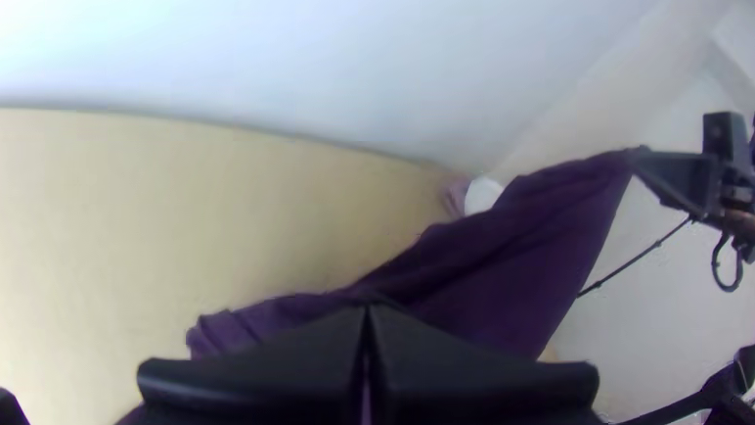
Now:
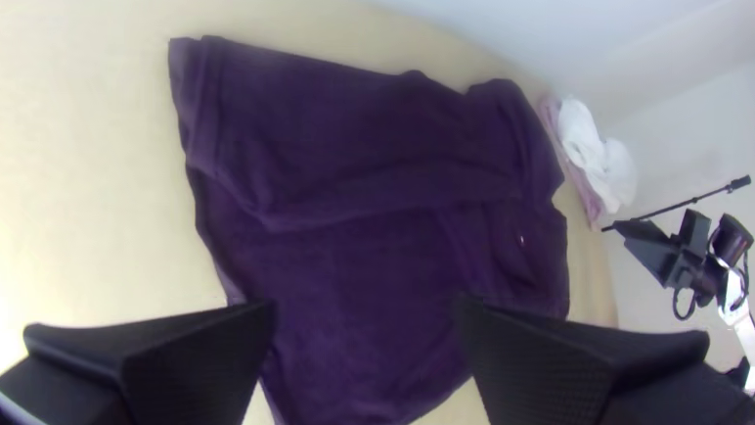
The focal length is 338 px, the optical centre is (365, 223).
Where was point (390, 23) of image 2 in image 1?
[252, 145]
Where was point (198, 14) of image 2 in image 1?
[84, 156]
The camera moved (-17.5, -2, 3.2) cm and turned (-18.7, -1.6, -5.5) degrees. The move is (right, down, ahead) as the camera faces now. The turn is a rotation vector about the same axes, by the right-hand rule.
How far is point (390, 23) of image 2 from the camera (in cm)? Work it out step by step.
Match in image 1: (252, 145)
Lens distortion: too large to triangulate
Depth ≈ 39.7 cm
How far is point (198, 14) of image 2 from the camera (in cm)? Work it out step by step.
Match in image 1: (84, 156)
Lens distortion: too large to triangulate
Depth ≈ 23.6 cm
